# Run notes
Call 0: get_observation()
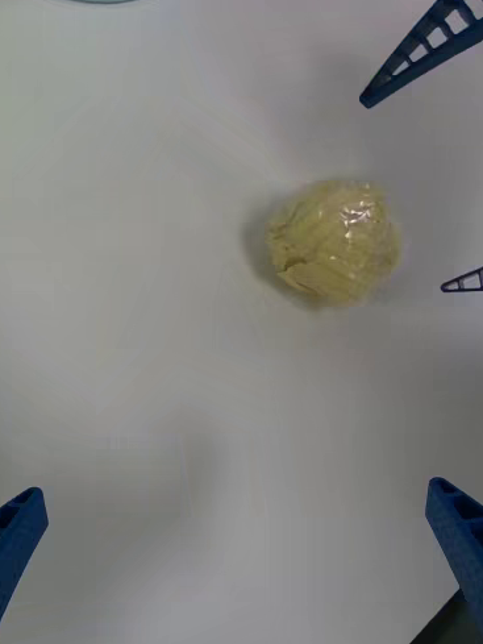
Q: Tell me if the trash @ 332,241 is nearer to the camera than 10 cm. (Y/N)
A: N.
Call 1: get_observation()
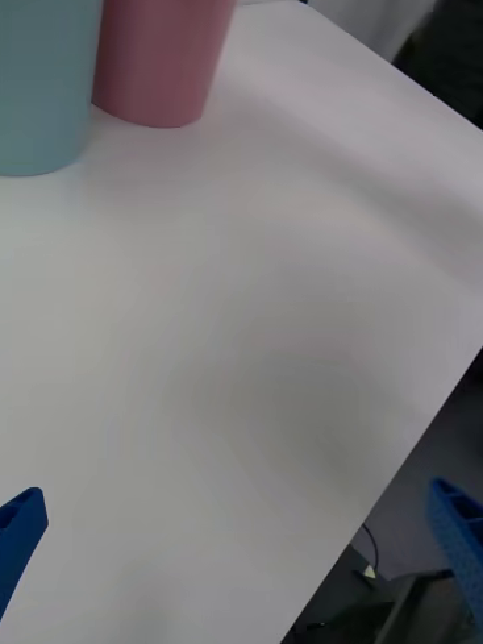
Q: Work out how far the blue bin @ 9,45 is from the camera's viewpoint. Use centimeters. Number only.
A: 36.7
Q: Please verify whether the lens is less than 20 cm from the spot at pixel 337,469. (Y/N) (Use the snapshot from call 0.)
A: N.
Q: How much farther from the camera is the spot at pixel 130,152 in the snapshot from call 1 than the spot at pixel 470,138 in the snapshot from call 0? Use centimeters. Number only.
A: 14.1
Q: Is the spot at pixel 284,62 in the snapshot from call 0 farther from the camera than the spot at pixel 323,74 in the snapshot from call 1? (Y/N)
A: N.
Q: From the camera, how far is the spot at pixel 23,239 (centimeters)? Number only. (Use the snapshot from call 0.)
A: 26.2
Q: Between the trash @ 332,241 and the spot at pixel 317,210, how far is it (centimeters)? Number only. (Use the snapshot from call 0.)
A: 1.7
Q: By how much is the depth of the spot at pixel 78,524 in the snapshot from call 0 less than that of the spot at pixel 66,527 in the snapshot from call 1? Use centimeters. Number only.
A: 6.6
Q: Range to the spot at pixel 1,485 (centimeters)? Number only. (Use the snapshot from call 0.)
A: 22.6
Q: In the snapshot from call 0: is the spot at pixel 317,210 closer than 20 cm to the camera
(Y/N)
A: N.
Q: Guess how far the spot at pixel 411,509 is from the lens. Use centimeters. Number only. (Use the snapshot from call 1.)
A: 137.5
